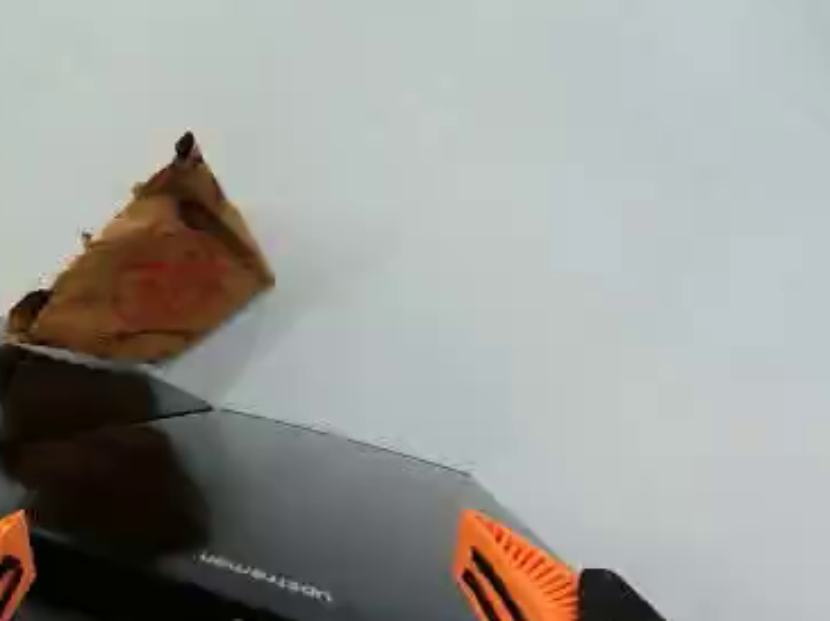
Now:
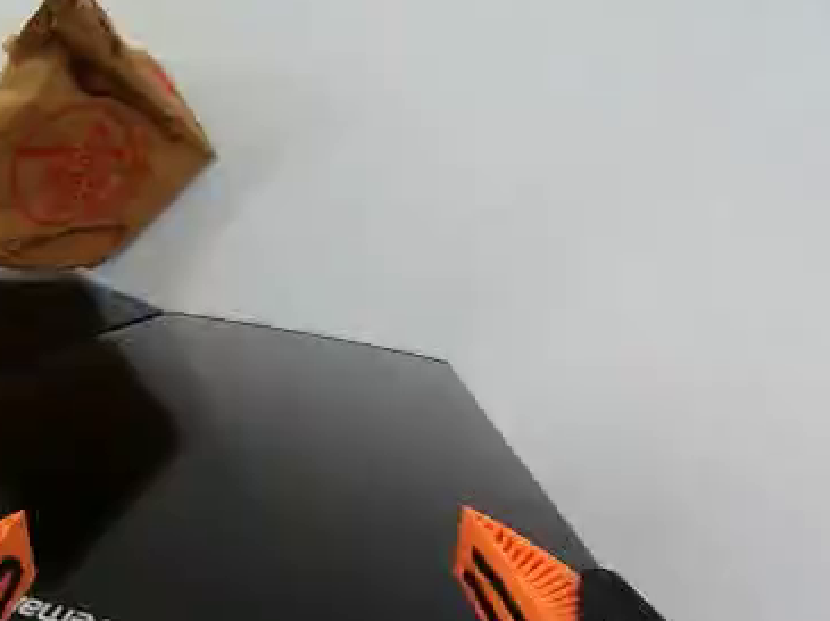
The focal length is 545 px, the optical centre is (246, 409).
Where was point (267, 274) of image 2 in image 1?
[308, 384]
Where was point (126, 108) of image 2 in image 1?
[214, 240]
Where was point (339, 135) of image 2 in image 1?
[379, 278]
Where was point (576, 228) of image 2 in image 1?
[579, 370]
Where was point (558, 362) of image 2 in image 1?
[566, 486]
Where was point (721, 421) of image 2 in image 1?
[717, 553]
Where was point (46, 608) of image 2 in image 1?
[227, 562]
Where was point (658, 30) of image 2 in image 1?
[642, 222]
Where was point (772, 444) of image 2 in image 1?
[765, 579]
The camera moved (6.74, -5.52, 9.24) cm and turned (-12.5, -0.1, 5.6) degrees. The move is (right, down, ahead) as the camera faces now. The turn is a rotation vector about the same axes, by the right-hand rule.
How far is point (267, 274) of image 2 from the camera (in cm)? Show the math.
Same point in image 1: (308, 384)
Lens distortion: small
Without the rotation = (308, 384) rotated by (12.5, 0.1, -5.6) degrees = (302, 256)
Parallax in x = 302 - 267 = 35 px
Pixels from centre = 302 - 246 = 56 px
Depth = (focal length × move right - pixels from centre × move ahead) / parallax = (545 × 6.74 - 56 × 9.24) / 35 = (3673.3 - 517.44) / 35 = 3155.86 / 35 = 90.2 cm
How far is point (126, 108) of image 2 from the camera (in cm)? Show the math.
Same point in image 1: (214, 240)
Lens distortion: small
Without the rotation = (214, 240) rotated by (12.5, 0.1, -5.6) degrees = (188, 103)
Parallax in x = 188 - 126 = 62 px
Pixels from centre = 188 - 246 = -58 px
Depth = (focal length × move right - pixels from centre × move ahead) / parallax = (545 × 6.74 - (-58) × 9.24) / 62 = (3673.3 - (-535.92)) / 62 = 4209.22 / 62 = 67.9 cm
